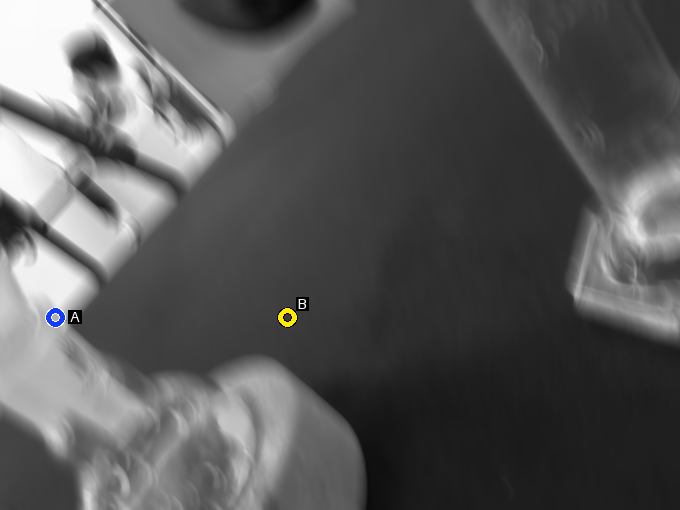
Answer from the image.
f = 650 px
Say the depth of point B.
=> ~29.1 cm
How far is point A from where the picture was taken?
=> ~15.8 cm
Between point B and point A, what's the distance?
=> ~14.1 cm
